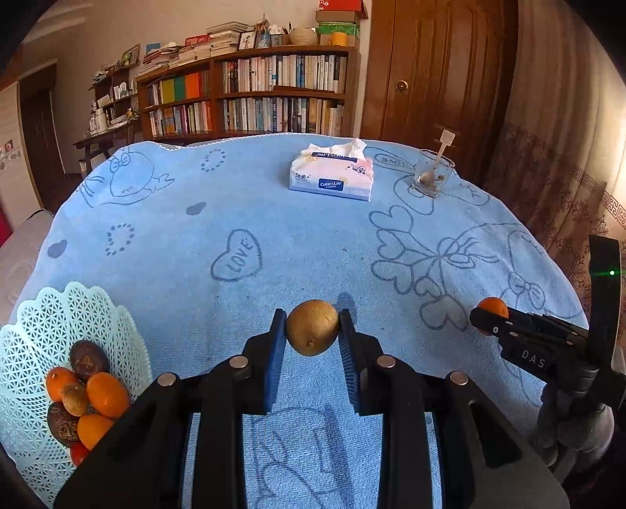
### What size is the tissue box seen at <316, 172> along its longest edge? In centimetres, please. Return JSON.
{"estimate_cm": 12.6}

### Which one's further back, the bookshelf seen at <220, 101> or the small brown fruit seen at <313, 320>? Return JSON.
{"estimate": "bookshelf"}

### I'd like to know the distance between the small brown fruit seen at <313, 320> and the tissue box seen at <316, 172>. In centimetres, please. Return JSON.
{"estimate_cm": 28.3}

